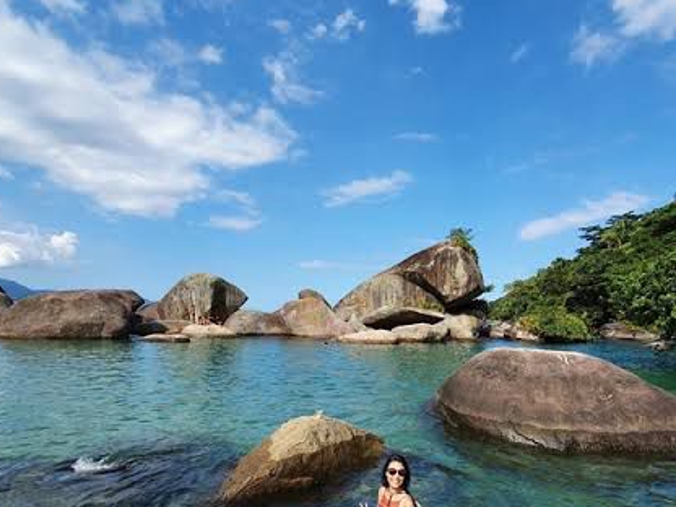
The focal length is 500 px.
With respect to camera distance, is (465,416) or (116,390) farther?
(116,390)

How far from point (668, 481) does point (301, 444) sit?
6.24 meters

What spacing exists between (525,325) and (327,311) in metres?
17.7

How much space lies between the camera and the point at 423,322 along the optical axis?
138 feet

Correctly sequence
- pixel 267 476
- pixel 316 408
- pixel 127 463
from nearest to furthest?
pixel 267 476
pixel 127 463
pixel 316 408

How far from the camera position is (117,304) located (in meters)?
34.8

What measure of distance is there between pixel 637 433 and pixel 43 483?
10732mm

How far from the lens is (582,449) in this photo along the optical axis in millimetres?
9298

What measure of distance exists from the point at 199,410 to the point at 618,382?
34.3 feet

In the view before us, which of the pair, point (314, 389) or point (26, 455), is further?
point (314, 389)

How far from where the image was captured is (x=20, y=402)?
1392 centimetres

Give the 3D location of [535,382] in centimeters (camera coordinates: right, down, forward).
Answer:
(430, 283, 1040)

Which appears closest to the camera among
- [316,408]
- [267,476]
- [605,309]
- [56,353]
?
[267,476]

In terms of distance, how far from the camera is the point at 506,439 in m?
10.0

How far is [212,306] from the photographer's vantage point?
41.5 meters

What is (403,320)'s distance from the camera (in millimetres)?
41531

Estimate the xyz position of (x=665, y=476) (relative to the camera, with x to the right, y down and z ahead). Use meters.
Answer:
(5.72, 3.91, 8.07)

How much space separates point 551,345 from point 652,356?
11107mm

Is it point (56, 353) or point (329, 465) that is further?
point (56, 353)

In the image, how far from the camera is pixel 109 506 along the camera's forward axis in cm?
714

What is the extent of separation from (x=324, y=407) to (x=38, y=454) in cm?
710

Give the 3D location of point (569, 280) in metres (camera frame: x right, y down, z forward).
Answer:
(24.73, 3.05, 51.83)

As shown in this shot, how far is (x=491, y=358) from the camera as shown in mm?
11706
